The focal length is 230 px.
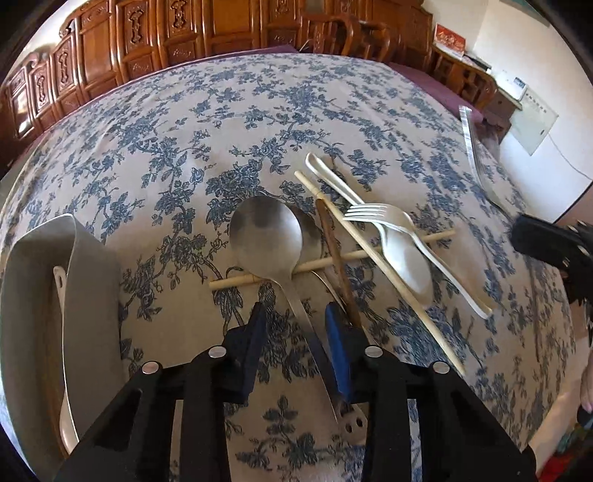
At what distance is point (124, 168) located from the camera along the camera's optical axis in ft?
0.59

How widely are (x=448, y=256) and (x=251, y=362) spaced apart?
168 millimetres

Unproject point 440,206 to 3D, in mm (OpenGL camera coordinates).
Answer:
(138, 44, -184)

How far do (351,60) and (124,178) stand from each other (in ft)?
1.84

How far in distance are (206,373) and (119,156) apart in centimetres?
26.4

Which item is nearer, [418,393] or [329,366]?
[418,393]

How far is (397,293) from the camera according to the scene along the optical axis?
0.463 feet

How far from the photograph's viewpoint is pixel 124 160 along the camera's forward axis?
0.19 meters

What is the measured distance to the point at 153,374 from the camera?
61 mm

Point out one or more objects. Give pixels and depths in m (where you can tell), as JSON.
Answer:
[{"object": "chopsticks", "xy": [371, 252], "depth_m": 0.145}, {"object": "grey tray", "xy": [93, 282]}, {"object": "flowered cloth", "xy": [259, 111], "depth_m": 0.229}, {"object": "big steel spoon", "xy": [267, 237], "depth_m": 0.133}]

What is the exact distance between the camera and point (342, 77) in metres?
0.32

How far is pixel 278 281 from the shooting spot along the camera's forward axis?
0.441 feet

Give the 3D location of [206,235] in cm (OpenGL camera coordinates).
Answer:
(-6.3, 1.2, -15.1)

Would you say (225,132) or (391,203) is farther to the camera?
(225,132)

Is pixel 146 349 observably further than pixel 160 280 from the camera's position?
No

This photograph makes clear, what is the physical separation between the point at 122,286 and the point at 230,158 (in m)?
0.14

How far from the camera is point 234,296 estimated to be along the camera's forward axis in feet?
0.44

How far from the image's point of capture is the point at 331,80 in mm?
305
